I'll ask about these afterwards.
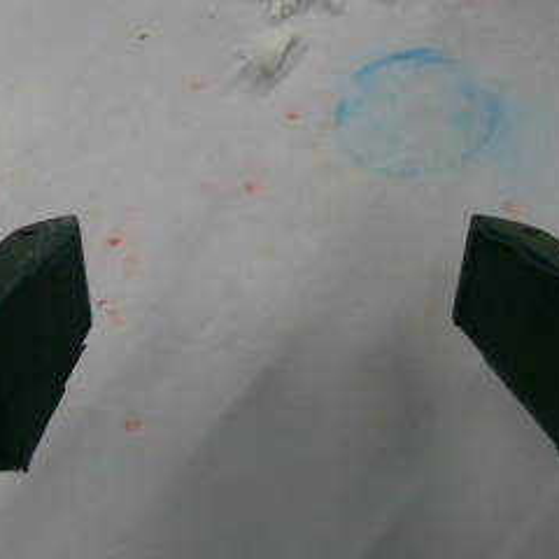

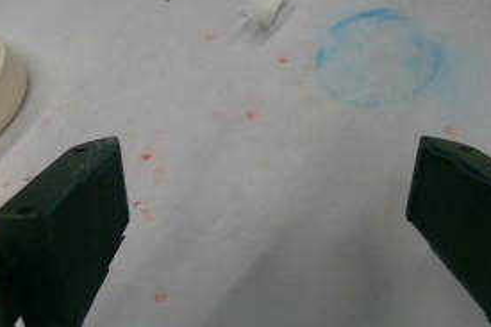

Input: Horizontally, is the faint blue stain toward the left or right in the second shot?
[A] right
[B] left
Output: A
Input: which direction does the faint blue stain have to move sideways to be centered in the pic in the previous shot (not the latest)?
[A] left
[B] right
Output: A
